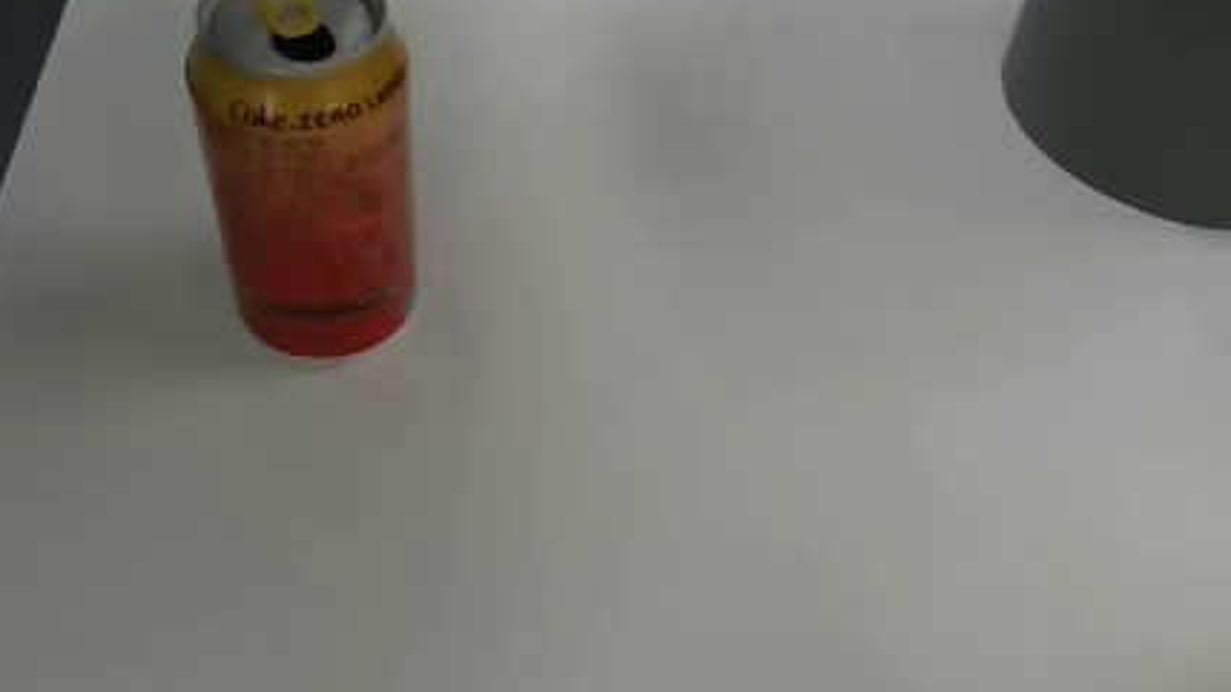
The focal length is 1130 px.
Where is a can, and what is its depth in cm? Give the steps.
Location: (299, 107)
Endpoints: (207, 162), (405, 156)
Apparent size = sqrt((405 - 207)^2 + (162 - 156)^2) = 198 px
Actual size: about 6.0 cm
Distance = focal length * actual size / apparent size = 1130 * 6.0 / 198 = 34.2 cm
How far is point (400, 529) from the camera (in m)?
0.364
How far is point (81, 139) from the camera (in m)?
0.467
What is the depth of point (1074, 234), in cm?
47.1
